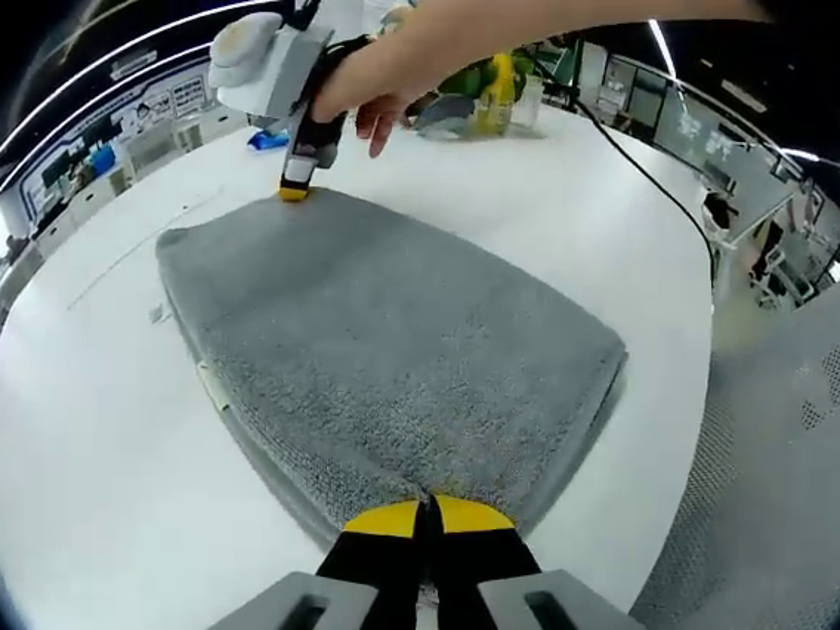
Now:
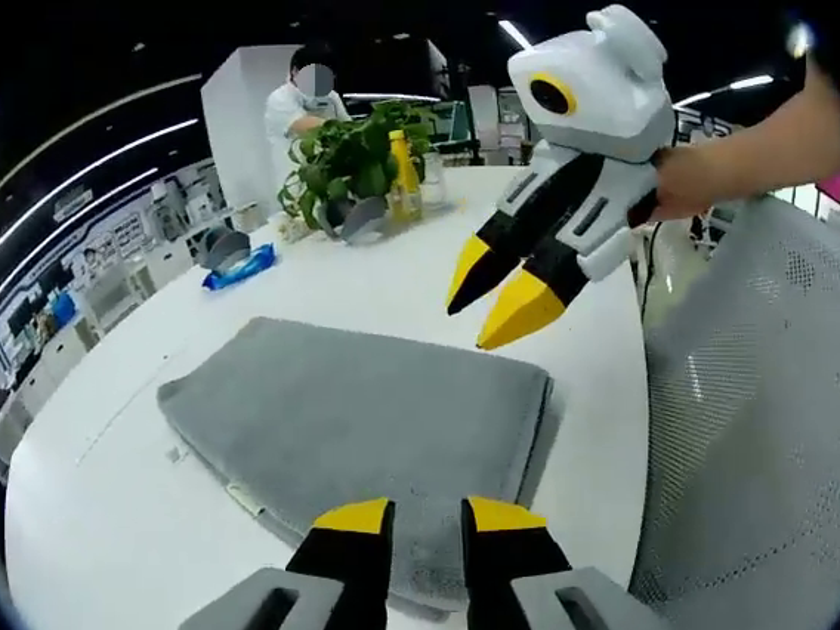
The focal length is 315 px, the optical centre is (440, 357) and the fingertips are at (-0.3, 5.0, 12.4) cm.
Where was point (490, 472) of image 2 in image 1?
[530, 443]
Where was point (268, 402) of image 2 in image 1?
[279, 277]
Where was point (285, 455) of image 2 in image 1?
[280, 349]
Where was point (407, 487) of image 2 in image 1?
[423, 430]
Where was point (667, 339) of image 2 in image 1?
[726, 363]
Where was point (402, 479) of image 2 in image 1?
[419, 420]
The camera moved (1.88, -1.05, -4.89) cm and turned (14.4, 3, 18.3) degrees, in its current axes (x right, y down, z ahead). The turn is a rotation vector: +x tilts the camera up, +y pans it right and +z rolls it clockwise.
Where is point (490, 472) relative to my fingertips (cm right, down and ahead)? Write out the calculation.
In image 1: (530, 443)
Lens distortion: small
With the camera's turn undone = (530, 443) rotated by (-14.4, -3, -18.3) degrees = (557, 498)
Shift in x = 557 − 490 = 67 px
Pixels from centre = 557 − 440 = 117 px
Depth = (focal length × move right − pixels from centre × move ahead) ÷ shift = (315 × 1.88 − 117 × (-4.89)) ÷ 67 = (592.2 − (-572.13)) ÷ 67 = 1164.33 ÷ 67 = 17.4 cm
Right of the camera ≈ 2.9 cm
Down from the camera ≈ 6.7 cm
From the fingertips = (right, down, depth) − fingertips = (2.9, 6.7, 17.4) − (-0.3, 5.0, 12.4) = (3.2, 1.7, 5.0) cm
Would closing now pinch that exact spot? no
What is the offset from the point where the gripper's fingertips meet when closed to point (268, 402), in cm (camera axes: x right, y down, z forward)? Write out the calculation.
In image 1: (279, 277)
Lens distortion: too large to triangulate
Depth ≈ 23.8 cm
Right of the camera ≈ -14.7 cm
Down from the camera ≈ 3.9 cm
From the fingertips = (right, down, depth) − fingertips = (-14.7, 3.9, 23.8) − (-0.3, 5.0, 12.4) = (-14.4, -1.1, 11.4) cm
Would closing now pinch that exact spot? no
